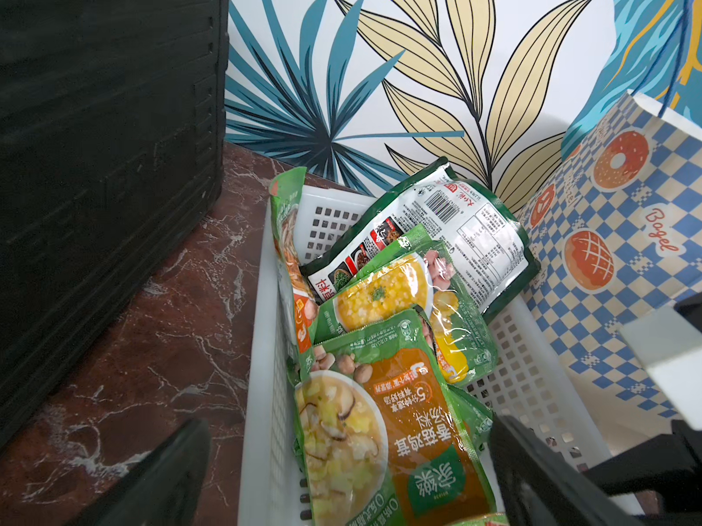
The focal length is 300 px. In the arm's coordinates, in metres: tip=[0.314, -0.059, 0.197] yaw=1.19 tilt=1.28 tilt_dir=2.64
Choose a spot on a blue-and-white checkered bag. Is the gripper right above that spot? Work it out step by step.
Blue-and-white checkered bag: at (639, 254)
Where the gripper would land: (255, 513)
Gap right in the image ≈ 0.225 m
Gap up in the image ≈ 0.131 m
Image right, in the arm's axes = (cos(yaw), sin(yaw)) = (cos(1.19), sin(1.19)) = (0.372, 0.928)
Image up, in the arm's axes = (-sin(yaw), cos(yaw)) = (-0.928, 0.372)
Move = gap right · image right + gap up · image up = 0.225 · (0.372, 0.928) + 0.131 · (-0.928, 0.372) = (-0.038, 0.258) m
Target = tip + move = (0.314, -0.059) + (-0.038, 0.258) = (0.276, 0.199) m
Length of the move = √((-0.038)² + 0.258²) = 0.261 m
Lined up (within 0.02 m)? 0.261 ≥ 0.02, so no
